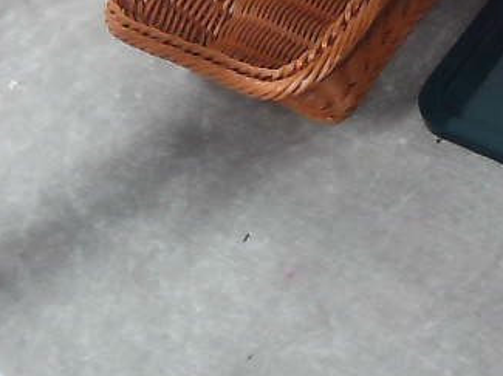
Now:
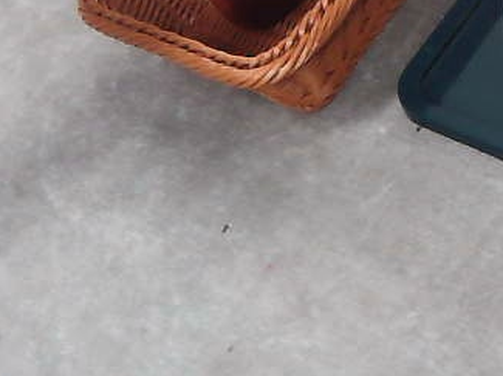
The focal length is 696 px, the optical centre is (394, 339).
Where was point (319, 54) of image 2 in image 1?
[341, 67]
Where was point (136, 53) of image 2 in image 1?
[161, 64]
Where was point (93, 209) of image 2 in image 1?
[117, 217]
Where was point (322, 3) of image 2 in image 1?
[345, 17]
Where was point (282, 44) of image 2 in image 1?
[304, 56]
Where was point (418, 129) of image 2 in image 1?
[438, 140]
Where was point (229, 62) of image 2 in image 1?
[253, 74]
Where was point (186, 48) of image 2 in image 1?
[210, 60]
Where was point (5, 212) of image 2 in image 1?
[31, 219]
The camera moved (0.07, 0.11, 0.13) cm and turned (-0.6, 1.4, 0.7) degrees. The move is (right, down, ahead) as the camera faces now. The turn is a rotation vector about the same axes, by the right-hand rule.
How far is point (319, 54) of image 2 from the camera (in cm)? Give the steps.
In image 1: (341, 67)
Lens distortion: small
Corrected for the turn = (341, 67) rotated by (0.6, -1.4, -0.7) degrees = (320, 59)
Parallax in y = 59 - 54 = 5 px, too small to triangulate
Depth ≈ 36.7 cm
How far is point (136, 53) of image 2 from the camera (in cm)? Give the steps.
In image 1: (161, 64)
Lens distortion: small
Corrected for the turn = (161, 64) rotated by (0.6, -1.4, -0.7) degrees = (137, 56)
Parallax in y = 56 - 53 = 3 px, too small to triangulate
Depth ≈ 48.7 cm
